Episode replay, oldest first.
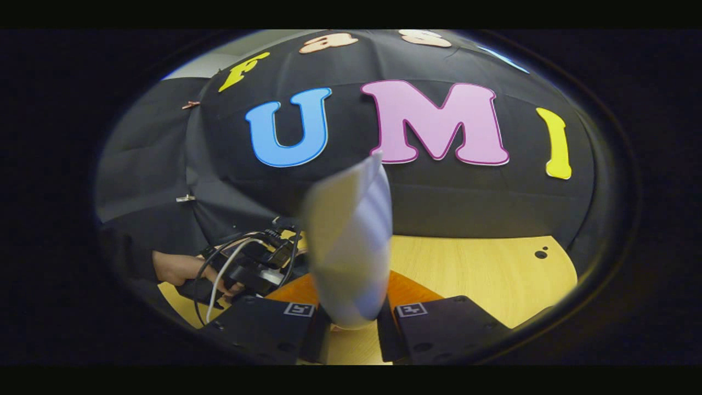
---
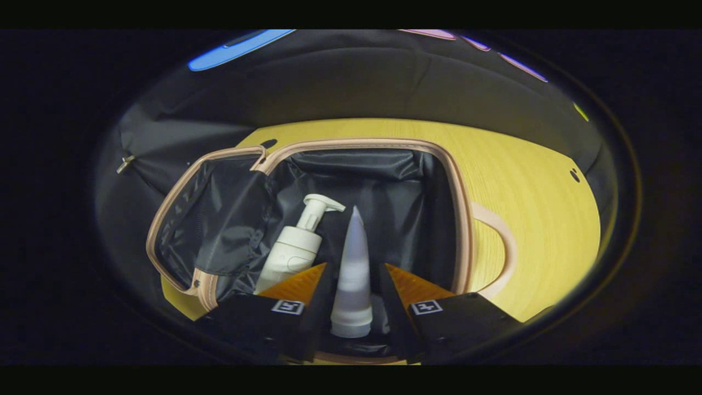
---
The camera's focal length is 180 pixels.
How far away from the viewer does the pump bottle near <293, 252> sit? 6.4 inches
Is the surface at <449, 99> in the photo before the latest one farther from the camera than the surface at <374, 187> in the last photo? yes
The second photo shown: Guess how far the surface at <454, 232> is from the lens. 5.0 inches
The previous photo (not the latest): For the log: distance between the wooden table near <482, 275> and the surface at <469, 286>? 2.3 inches
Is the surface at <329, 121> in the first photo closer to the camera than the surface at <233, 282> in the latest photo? no
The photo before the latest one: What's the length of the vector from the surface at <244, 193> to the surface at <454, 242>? 32.3 inches
